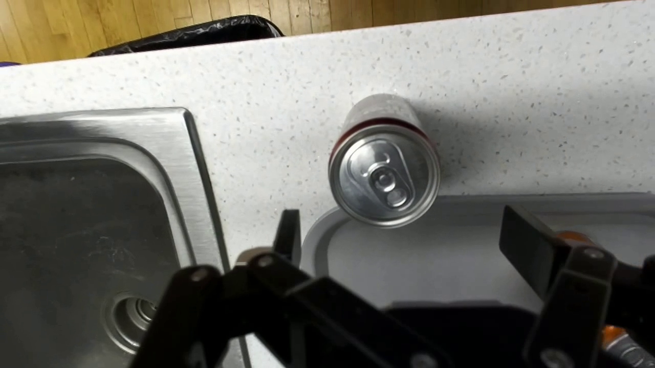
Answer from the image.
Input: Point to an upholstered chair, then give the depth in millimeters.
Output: This image doesn't seem to have an upholstered chair in it.
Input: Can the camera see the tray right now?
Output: yes
